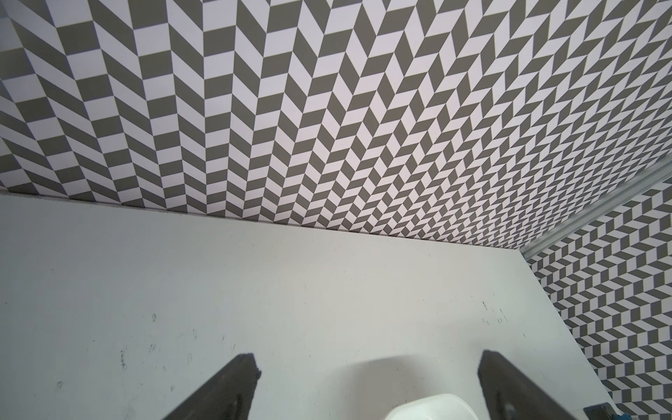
Prompt: Report the depth value at the spot at pixel (351, 201). Roughly is fine.
Response: Approximately 0.46m.

Prompt: Can you see whether the spot at pixel (290, 53) or the spot at pixel (528, 292) is farther from the camera?
Response: The spot at pixel (528, 292).

Prompt: For this image, determine the depth of the spot at pixel (405, 276). Roughly is fine.
Response: Approximately 0.51m.

Prompt: Does the spot at pixel (209, 300) or the spot at pixel (616, 159) sit farther from the camera?
Response: The spot at pixel (616, 159).

Prompt: Estimate depth: the spot at pixel (204, 113). Roughly is fine.
Response: Approximately 0.29m.

Prompt: How far is the spot at pixel (351, 201) away from the spot at pixel (290, 53)? Roughly is fine.
Response: Approximately 0.26m.

